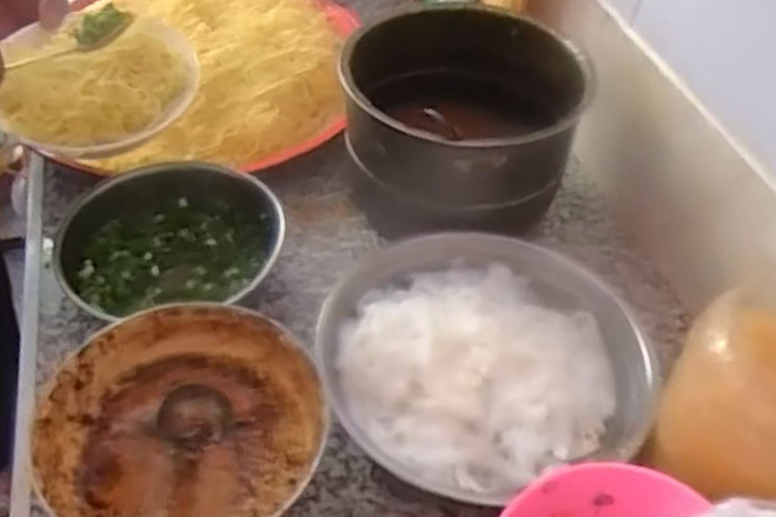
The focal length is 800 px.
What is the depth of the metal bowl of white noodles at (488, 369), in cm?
65.0
